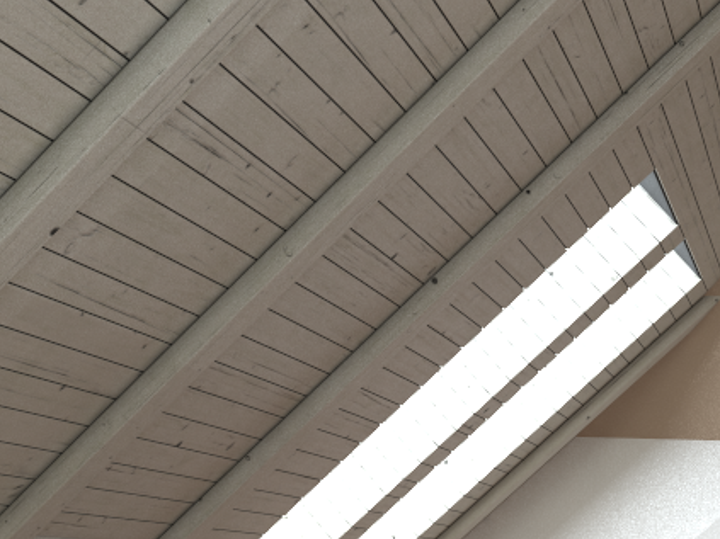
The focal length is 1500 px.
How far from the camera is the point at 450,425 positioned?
3.79 m

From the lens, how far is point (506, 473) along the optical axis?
14.9ft

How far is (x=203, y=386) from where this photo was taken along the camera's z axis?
253 cm

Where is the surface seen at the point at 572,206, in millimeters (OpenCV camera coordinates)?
(430, -123, 3109)

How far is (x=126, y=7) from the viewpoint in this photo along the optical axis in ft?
5.49

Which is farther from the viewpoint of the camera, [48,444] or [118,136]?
[48,444]

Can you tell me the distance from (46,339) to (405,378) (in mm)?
1263

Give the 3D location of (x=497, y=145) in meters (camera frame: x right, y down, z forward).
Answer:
(0.23, -0.20, 2.61)

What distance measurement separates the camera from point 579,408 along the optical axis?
4.54m

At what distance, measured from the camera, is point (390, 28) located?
2.08 m

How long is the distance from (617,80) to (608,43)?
0.56ft

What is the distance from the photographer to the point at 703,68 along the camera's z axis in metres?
3.00

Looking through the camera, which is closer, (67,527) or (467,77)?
(467,77)

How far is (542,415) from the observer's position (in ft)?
14.3

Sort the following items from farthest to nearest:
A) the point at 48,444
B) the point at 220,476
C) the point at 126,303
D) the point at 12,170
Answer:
the point at 220,476 → the point at 48,444 → the point at 126,303 → the point at 12,170

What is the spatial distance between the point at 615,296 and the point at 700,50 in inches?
44.7

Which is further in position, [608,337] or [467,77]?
[608,337]

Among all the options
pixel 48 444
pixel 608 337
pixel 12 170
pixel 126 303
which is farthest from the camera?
pixel 608 337

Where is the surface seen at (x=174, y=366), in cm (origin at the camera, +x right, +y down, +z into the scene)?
(-28, 15, 232)

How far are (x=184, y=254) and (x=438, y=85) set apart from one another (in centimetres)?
45

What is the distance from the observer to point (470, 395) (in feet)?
12.4

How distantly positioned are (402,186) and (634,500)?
2.53 meters

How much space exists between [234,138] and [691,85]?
131cm
